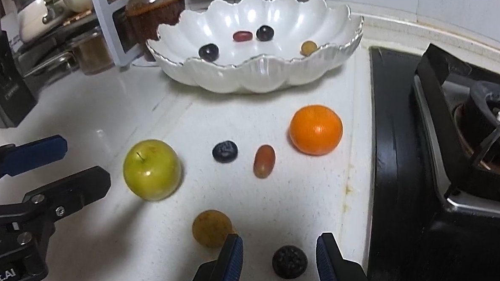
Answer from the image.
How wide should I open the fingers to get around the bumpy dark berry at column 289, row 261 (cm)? about 2.3 cm
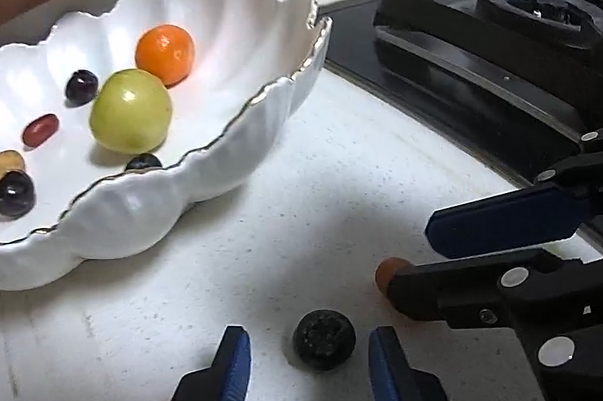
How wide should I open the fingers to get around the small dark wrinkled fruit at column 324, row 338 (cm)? about 2.2 cm
